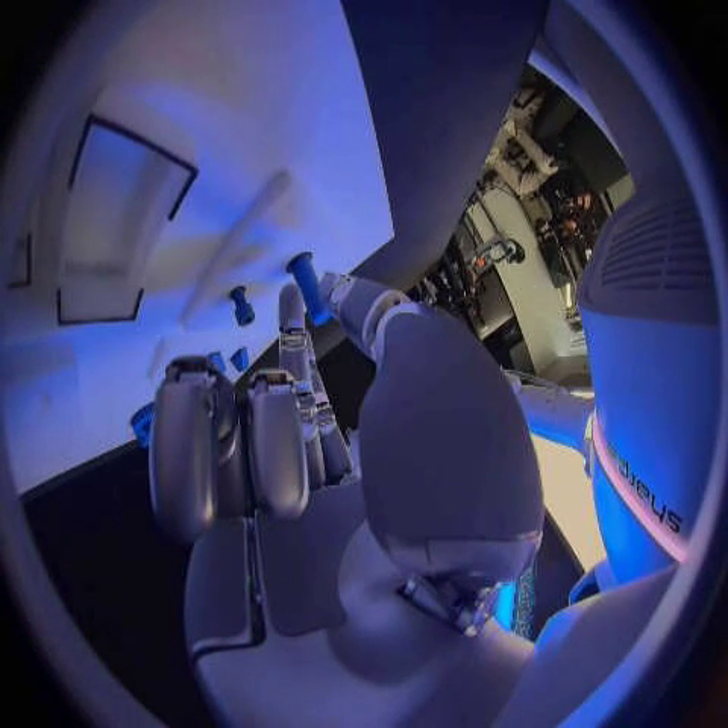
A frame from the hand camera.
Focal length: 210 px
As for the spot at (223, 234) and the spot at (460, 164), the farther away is the spot at (460, 164).
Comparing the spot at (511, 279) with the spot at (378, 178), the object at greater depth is the spot at (511, 279).
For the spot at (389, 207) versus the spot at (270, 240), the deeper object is the spot at (389, 207).
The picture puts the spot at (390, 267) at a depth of 33.1 centimetres.
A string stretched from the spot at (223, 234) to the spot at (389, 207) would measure 14.4 centimetres.
